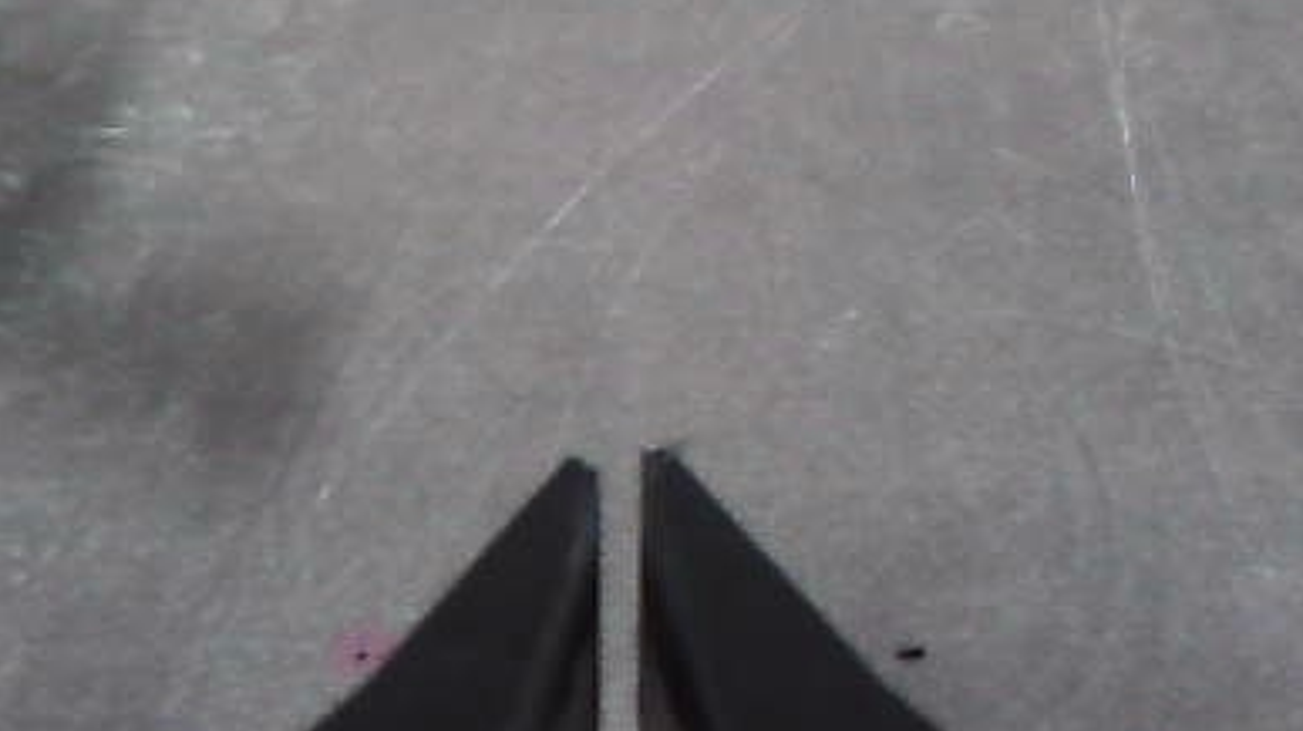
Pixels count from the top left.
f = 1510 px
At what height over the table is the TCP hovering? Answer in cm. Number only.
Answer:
11.6
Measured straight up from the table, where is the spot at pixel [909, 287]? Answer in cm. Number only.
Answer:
0.0
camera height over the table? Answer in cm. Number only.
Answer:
21.0
